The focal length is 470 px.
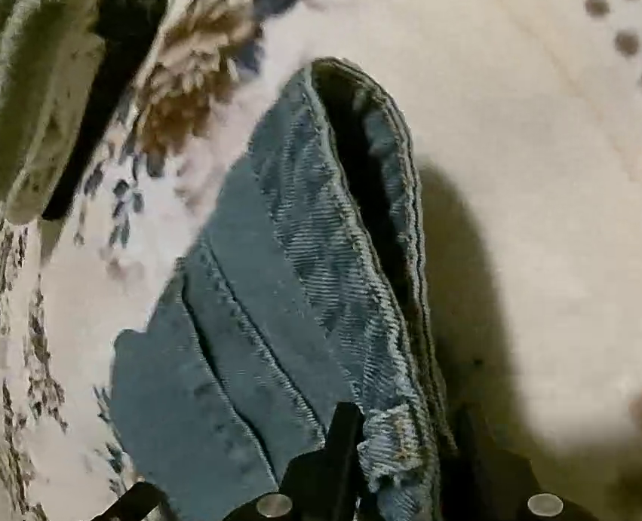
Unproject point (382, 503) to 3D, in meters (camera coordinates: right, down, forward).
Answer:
(0.012, 0.053, 0.093)

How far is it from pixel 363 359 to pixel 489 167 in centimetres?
10.4

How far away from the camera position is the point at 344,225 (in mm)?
120

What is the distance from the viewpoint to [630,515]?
0.13 m

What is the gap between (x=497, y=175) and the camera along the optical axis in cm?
17.3

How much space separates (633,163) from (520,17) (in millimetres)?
81

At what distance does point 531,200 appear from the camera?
0.16 metres

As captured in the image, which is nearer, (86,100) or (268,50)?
(268,50)

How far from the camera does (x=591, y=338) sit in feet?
0.48

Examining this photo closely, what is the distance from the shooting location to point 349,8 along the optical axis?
0.23 metres

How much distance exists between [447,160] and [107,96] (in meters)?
0.36

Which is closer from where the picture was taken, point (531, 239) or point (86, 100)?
point (531, 239)

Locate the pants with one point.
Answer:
[290, 266]

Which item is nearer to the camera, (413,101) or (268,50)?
(413,101)

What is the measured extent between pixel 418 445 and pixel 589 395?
0.306ft

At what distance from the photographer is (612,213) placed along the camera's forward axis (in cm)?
14.4

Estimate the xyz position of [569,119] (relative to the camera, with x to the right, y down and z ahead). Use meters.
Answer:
(0.092, -0.056, 0.155)

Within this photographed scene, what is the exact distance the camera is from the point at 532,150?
6.48 inches
